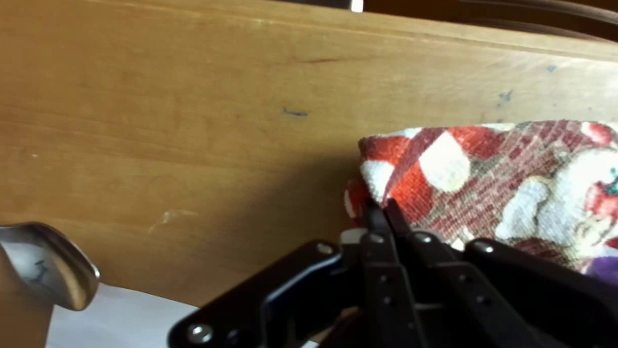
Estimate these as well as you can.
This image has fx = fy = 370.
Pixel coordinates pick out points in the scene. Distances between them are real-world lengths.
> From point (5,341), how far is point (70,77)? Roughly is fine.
17 centimetres
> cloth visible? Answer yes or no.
Yes
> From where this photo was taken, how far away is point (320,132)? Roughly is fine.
22 centimetres
